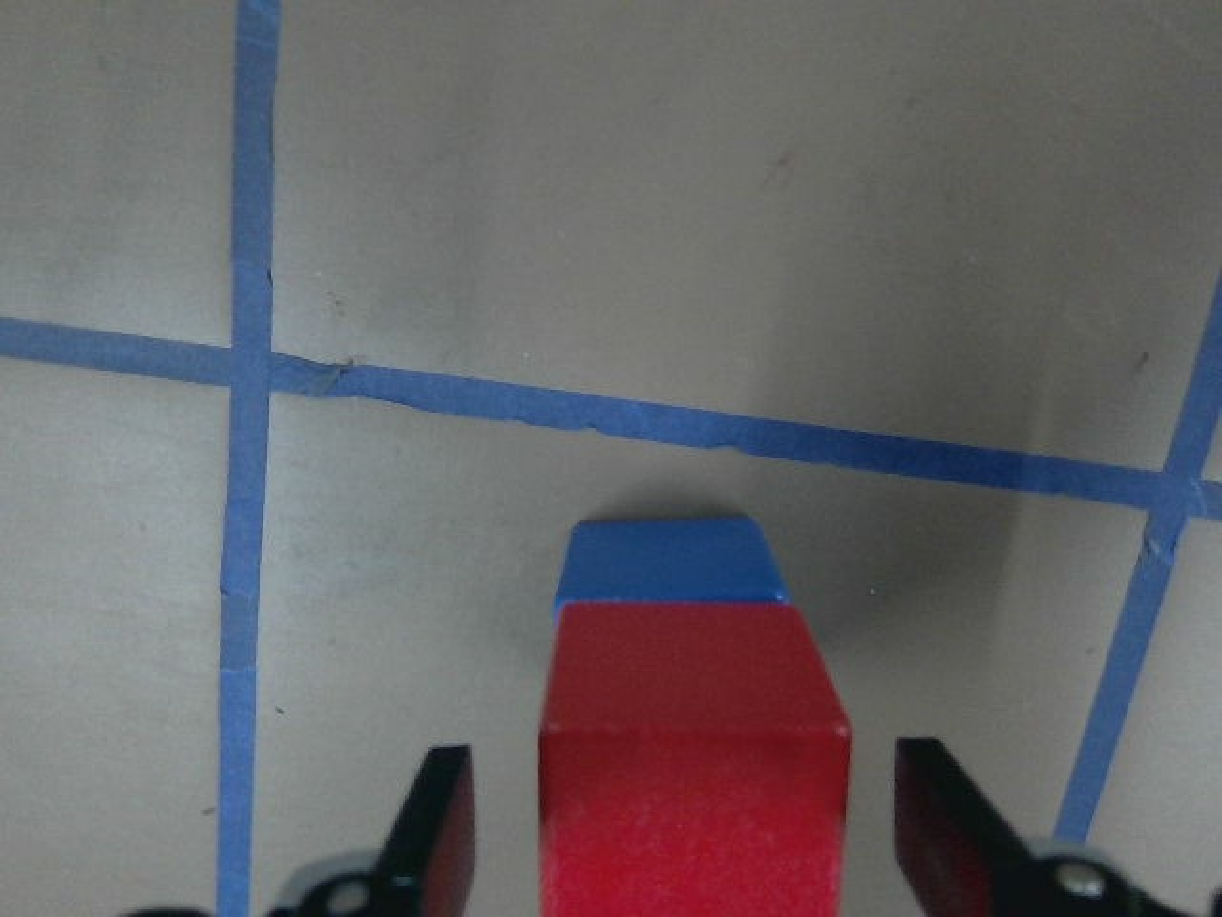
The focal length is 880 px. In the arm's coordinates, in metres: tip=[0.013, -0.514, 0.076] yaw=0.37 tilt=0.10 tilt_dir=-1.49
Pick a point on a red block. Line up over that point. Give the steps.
Red block: at (697, 765)
Where the gripper would land: (682, 784)
Gap right in the picture ≈ 0.001 m
Gap up in the picture ≈ 0.014 m
Picture right, in the arm's axes = (cos(yaw), sin(yaw)) = (cos(0.37), sin(0.37)) = (0.932, 0.362)
Picture up, in the arm's axes = (-sin(yaw), cos(yaw)) = (-0.362, 0.932)
Move = gap right · picture right + gap up · picture up = 0.001 · (0.932, 0.362) + 0.014 · (-0.362, 0.932) = (-0.004, 0.013) m
New position = tip + move = (0.013, -0.514) + (-0.004, 0.013) = (0.009, -0.501) m
Length of the move = √((-0.004)² + 0.013²) = 0.014 m
Lined up before the move (within 0.02 m)? 0.014 < 0.02, so yes
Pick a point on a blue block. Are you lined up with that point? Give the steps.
Blue block: at (669, 564)
Where the gripper would land: (682, 784)
Gap right in the picture ≈ -0.002 m
Gap up in the picture ≈ 0.026 m
Picture right, in the arm's axes = (cos(yaw), sin(yaw)) = (cos(0.37), sin(0.37)) = (0.932, 0.362)
Picture up, in the arm's axes = (-sin(yaw), cos(yaw)) = (-0.362, 0.932)
Move = gap right · picture right + gap up · picture up = -0.002 · (0.932, 0.362) + 0.026 · (-0.362, 0.932) = (-0.011, 0.024) m
New position = tip + move = (0.013, -0.514) + (-0.011, 0.024) = (0.002, -0.490) m
Length of the move = √((-0.011)² + 0.024²) = 0.026 m
Lined up (within 0.02 m)? 0.026 ≥ 0.02, so no
